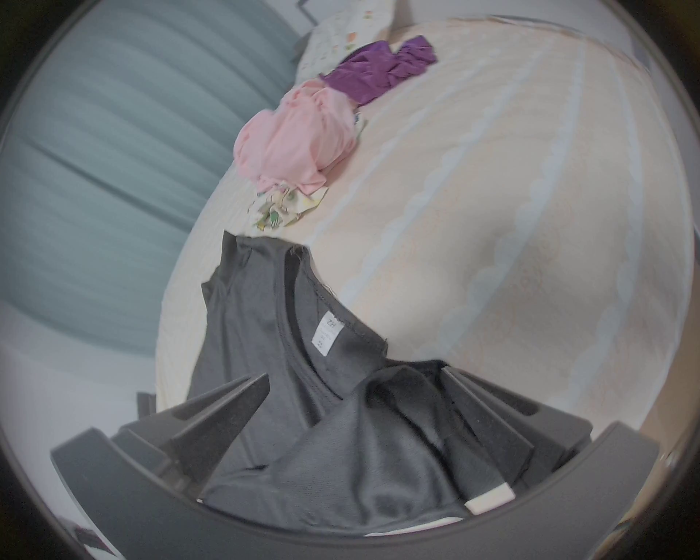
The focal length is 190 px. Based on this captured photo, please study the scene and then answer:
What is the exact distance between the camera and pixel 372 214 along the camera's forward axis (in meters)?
0.164

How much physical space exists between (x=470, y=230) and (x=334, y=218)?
12.8cm

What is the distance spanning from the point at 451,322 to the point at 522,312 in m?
0.042

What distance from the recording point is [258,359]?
0.188 meters

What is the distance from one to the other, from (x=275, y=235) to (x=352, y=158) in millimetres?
143

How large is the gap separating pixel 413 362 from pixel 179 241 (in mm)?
1830

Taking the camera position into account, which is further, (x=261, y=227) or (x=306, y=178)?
(x=261, y=227)

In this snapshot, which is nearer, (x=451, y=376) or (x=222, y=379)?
(x=451, y=376)

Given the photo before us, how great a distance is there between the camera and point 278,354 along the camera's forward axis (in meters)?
0.170

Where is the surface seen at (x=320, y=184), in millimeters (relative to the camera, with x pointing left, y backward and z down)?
(35, -209, -114)

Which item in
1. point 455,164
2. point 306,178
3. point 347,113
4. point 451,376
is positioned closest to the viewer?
point 451,376

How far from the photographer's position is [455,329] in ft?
0.332

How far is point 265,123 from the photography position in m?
0.161

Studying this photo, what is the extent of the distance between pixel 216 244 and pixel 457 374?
555 millimetres

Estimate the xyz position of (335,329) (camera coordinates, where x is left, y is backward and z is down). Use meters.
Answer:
(0.011, -0.147, 0.039)

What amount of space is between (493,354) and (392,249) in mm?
98

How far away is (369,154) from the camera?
0.644ft

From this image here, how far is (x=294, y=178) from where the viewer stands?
0.196 meters

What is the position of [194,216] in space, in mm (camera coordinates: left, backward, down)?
(1208, -1165, -500)

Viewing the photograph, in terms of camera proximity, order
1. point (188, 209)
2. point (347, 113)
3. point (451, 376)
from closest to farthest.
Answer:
point (451, 376) → point (347, 113) → point (188, 209)

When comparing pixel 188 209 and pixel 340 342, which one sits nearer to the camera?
pixel 340 342

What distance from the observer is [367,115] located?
23.6cm

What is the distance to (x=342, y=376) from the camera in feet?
0.439
